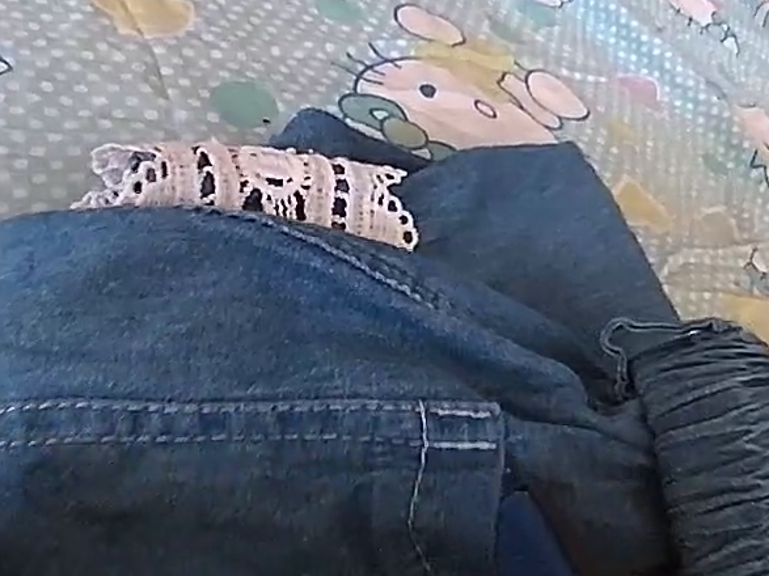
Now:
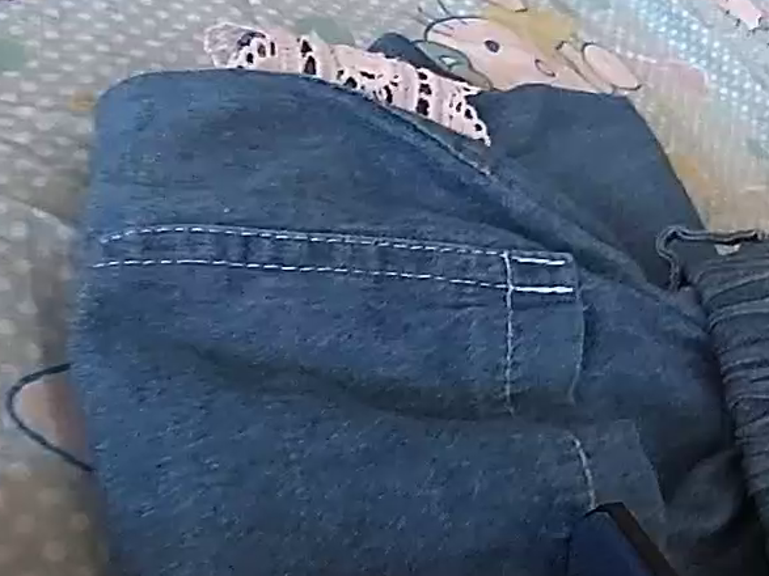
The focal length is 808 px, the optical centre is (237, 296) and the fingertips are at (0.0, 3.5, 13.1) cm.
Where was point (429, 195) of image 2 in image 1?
[343, 322]
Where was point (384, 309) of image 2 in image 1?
[283, 478]
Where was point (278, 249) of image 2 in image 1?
[168, 422]
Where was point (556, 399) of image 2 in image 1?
[473, 565]
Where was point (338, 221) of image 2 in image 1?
[232, 387]
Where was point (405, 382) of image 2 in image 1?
[309, 555]
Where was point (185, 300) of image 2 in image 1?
[75, 480]
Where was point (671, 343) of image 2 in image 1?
[610, 478]
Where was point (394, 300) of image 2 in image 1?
[295, 467]
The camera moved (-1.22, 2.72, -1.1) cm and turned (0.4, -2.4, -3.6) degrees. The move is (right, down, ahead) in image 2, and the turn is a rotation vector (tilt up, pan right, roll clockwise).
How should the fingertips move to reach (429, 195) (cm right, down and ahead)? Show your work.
Same point in image 1: (343, 322)
Lens distortion: small
Without the rotation = (343, 322) rotated by (-0.4, 2.4, 3.6) degrees = (376, 336)
Parallax in y = 336 - 195 = 141 px
Pixels from centre = 336 - 296 = 40 px
Depth = (focal length * move down - pixels from centre * move ahead) / parallax = (808 * 2.72 - 40 * (-1.1)) / 141 = (2197.76 - (-44)) / 141 = 2241.76 / 141 = 15.9 cm
Right of the camera = (x - centre x) * depth / focal length = (429 - 237) * 15.9 / 808 = 3.8 cm
Down from the camera = (y - centre y) * depth / focal length = (195 - 296) * 15.9 / 808 = -2.0 cm
From the fingertips = (right, down, depth) - fingertips = (3.8, -2.0, 15.9) - (0.0, 3.5, 13.1) = (3.8, -5.5, 2.8) cm
Between the fingers? no
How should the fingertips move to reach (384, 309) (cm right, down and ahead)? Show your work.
Same point in image 1: (283, 478)
Lens distortion: small
Without the rotation = (283, 478) rotated by (-0.4, 2.4, 3.6) degrees = (305, 488)
Parallax in y = 488 - 309 = 179 px
Pixels from centre = 488 - 296 = 192 px
Depth = (focal length * move down - pixels from centre * move ahead) / parallax = (808 * 2.72 - 192 * (-1.1)) / 179 = (2197.76 - (-211.2)) / 179 = 2408.96 / 179 = 13.5 cm
Right of the camera = (x - centre x) * depth / focal length = (384 - 237) * 13.5 / 808 = 2.5 cm
Down from the camera = (y - centre y) * depth / focal length = (309 - 296) * 13.5 / 808 = 0.2 cm
From the fingertips = (right, down, depth) - fingertips = (2.5, 0.2, 13.5) - (0.0, 3.5, 13.1) = (2.5, -3.3, 0.4) cm
Between the fingers? no
